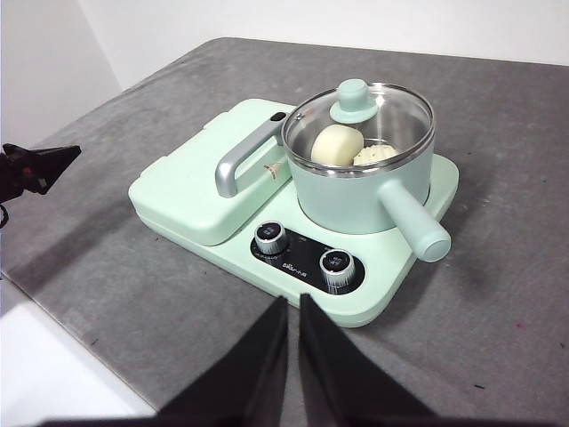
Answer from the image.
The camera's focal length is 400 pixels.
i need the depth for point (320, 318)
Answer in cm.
Maybe 10.5 cm.
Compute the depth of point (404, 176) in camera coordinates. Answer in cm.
Estimated at 37.9 cm.
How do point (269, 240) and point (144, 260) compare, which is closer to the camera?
Point (269, 240) is closer.
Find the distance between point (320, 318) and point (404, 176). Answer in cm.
About 29.8 cm, straight-line.
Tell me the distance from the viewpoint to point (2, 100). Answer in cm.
About 131.3 cm from the camera.
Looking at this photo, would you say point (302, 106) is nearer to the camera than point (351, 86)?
No.
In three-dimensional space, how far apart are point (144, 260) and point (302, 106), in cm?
It's about 28.9 cm.
